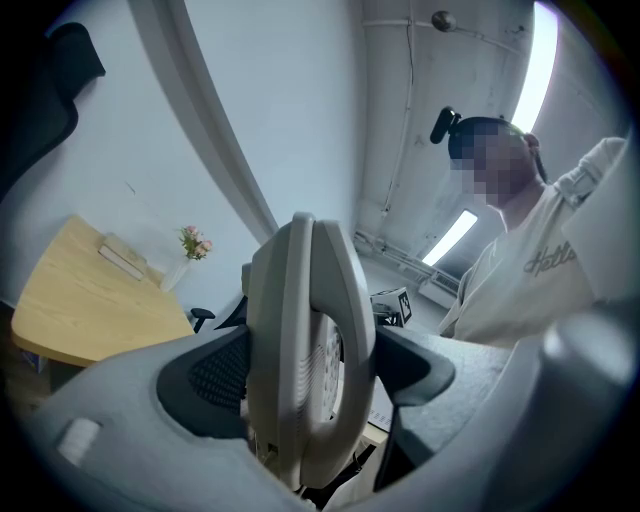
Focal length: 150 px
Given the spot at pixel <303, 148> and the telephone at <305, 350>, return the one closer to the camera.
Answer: The telephone at <305, 350>
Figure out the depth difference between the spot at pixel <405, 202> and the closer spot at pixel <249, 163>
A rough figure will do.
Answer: 1409 millimeters
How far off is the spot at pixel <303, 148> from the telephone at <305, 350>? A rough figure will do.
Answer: 1170 millimeters
